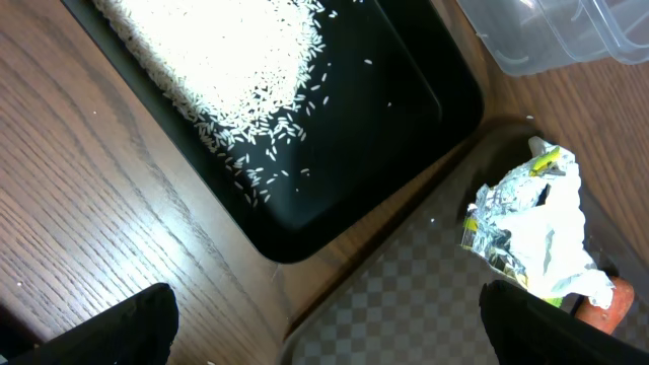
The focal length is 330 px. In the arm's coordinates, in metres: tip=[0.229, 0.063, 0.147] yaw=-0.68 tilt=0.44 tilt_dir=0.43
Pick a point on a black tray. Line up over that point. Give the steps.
Black tray: pixel (375, 142)
Where the gripper would land: (283, 214)
Error right in the picture: about 0.070 m
Error up in the picture: about 0.054 m
Picture right, in the arm's axes = (cos(yaw), sin(yaw)) = (cos(-0.68), sin(-0.68)) = (0.778, -0.629)
Picture up, in the arm's axes = (-sin(yaw), cos(yaw)) = (0.629, 0.778)
Move = error right * picture right + error up * picture up = 0.070 * (0.778, -0.629) + 0.054 * (0.629, 0.778) = (0.088, -0.002) m
New position = tip + move = (0.229, 0.063) + (0.088, -0.002) = (0.317, 0.061) m
Length of the move = sqrt(0.088^2 + (-0.002)^2) = 0.088 m
Lined up before moving (within 0.02 m)? 0.088 >= 0.02, so no
